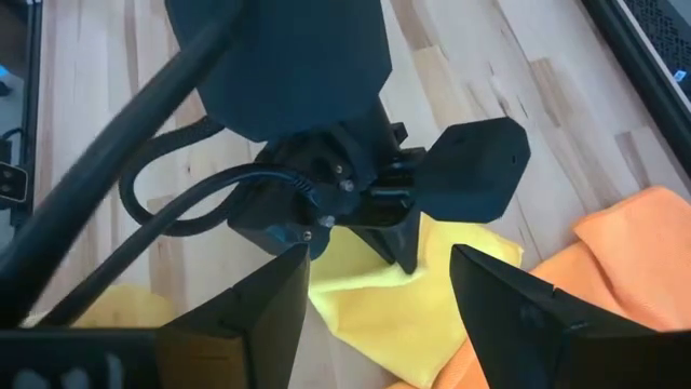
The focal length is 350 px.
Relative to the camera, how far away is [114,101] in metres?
0.46

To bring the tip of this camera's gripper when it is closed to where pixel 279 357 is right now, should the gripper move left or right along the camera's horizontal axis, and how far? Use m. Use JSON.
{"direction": "left", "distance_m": 0.025}

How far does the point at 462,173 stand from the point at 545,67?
1.152 ft

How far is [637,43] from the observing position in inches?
15.48

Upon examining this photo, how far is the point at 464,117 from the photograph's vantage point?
40.5cm

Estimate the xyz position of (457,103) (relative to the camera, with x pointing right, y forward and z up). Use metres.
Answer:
(0.129, 0.412, 0.110)

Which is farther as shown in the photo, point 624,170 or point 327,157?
point 624,170

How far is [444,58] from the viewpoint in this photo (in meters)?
0.43

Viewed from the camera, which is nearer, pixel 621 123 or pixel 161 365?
pixel 161 365

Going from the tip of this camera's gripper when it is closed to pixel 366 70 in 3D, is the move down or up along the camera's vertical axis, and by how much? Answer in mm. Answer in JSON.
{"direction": "up", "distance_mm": 59}

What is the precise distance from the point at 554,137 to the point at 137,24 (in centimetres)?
56.9

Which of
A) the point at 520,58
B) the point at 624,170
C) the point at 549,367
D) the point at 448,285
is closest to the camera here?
the point at 549,367

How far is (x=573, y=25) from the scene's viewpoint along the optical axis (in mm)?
429

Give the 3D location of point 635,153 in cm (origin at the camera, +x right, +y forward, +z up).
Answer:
(30.9, 37.3, 4.6)

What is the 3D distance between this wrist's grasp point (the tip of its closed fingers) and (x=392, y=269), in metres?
0.15

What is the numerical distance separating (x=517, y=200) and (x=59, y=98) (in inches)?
23.26

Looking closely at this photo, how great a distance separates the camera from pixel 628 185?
1.194ft

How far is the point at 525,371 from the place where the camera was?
0.228 ft

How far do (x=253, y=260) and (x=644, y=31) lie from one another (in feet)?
1.71

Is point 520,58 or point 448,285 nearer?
point 448,285

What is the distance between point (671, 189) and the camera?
1.175ft

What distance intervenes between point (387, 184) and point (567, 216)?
10.39 inches

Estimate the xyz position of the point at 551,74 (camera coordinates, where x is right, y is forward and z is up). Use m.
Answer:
(0.241, 0.412, 0.145)

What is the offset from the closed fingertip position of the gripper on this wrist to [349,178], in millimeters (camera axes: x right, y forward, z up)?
(-9, 67, 27)

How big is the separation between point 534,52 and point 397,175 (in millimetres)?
342

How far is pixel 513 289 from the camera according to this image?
0.240ft

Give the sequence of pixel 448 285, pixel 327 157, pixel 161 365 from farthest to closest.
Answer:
pixel 448 285 > pixel 327 157 > pixel 161 365
